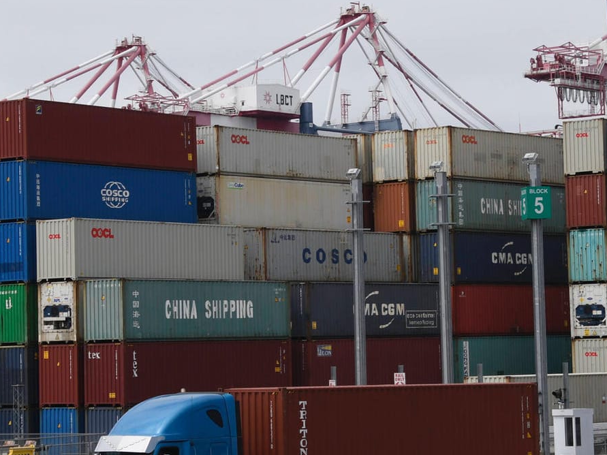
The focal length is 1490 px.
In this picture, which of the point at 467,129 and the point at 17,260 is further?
the point at 467,129

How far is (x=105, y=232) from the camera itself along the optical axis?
46653 mm

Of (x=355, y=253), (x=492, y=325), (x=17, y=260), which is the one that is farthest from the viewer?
(x=492, y=325)

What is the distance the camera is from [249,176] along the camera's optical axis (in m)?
54.2

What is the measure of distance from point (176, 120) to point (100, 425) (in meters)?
11.7

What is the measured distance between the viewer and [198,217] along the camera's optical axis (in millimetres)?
53277

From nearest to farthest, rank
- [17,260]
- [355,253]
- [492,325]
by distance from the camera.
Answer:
[355,253] < [17,260] < [492,325]

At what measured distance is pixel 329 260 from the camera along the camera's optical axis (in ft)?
177

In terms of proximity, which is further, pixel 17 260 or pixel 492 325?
pixel 492 325

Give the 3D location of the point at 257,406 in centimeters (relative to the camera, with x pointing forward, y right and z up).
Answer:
(2661, -81, -320)

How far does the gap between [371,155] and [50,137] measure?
15.0 metres

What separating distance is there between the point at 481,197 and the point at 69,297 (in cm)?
1839

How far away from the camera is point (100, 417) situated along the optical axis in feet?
147

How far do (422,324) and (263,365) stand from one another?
807 cm

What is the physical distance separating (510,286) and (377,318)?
24.1 ft

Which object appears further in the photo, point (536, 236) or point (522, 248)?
point (522, 248)

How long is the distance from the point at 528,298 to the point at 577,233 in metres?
3.90

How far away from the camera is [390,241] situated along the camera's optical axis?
56.0 metres

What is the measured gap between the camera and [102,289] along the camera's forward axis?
45.1m

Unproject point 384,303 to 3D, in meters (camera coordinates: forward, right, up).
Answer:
(52.55, 2.86, -2.68)

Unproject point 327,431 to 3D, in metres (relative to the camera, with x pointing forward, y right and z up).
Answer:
(26.76, 0.43, -3.66)

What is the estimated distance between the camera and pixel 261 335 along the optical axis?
159ft

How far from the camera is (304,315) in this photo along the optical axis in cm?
5029
